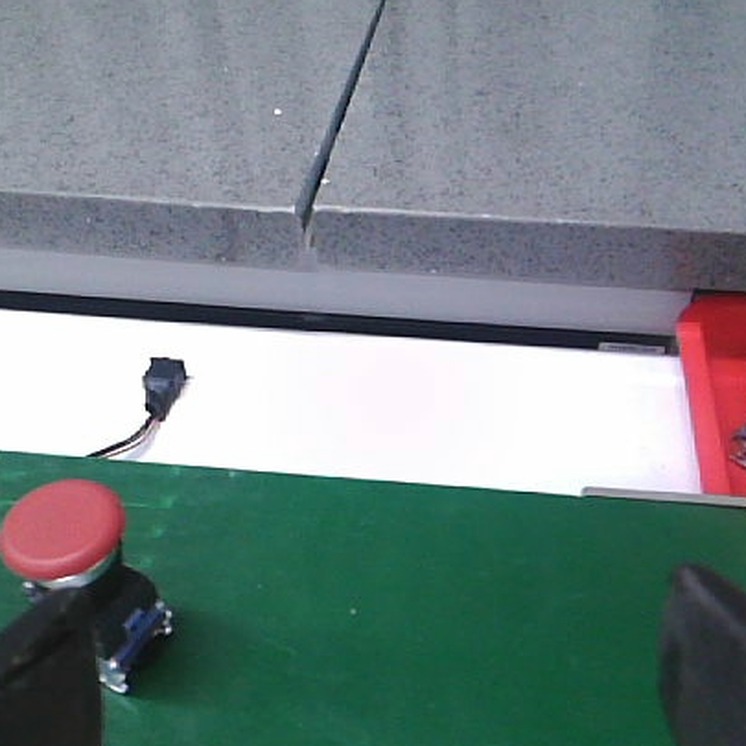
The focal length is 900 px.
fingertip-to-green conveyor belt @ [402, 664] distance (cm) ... 22.3
